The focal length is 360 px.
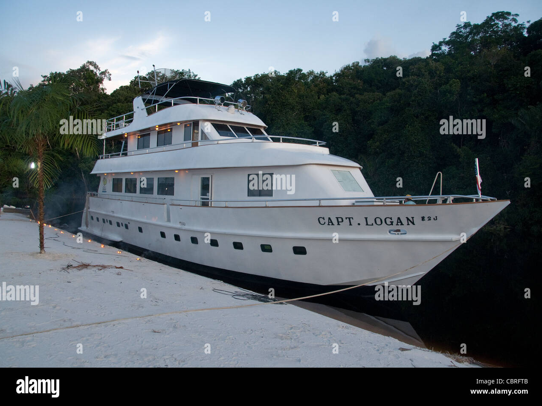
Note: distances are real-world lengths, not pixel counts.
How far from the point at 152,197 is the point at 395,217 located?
9.02 metres

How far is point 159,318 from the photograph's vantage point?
210 inches

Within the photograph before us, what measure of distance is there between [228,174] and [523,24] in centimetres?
3212

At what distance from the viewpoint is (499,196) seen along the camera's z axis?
71.4 ft

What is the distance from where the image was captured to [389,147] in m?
26.5

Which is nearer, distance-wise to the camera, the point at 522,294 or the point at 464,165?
the point at 522,294

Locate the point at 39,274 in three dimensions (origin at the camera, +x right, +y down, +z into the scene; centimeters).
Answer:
(-464, 144, 712)

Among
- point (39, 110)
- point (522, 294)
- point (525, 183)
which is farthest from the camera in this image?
point (525, 183)

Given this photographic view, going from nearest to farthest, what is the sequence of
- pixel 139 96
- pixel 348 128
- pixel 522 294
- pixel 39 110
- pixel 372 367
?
pixel 372 367 → pixel 39 110 → pixel 522 294 → pixel 139 96 → pixel 348 128

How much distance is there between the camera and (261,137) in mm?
11220

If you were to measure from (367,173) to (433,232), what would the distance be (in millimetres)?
20654

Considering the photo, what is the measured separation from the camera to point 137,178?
1436 centimetres

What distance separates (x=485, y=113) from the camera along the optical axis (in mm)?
23550

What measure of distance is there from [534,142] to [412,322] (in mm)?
17658

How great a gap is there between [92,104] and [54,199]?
107ft

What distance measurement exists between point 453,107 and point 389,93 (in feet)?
17.9

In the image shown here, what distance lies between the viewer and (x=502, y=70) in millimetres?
23765

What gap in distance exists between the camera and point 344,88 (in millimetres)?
36914

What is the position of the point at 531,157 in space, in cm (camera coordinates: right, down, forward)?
(1433, -252, 1952)

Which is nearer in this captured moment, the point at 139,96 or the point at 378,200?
the point at 378,200

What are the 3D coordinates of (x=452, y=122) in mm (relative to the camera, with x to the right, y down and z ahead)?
(12497, -5588, 24446)

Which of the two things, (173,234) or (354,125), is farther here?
(354,125)

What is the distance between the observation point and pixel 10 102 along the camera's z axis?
328 inches
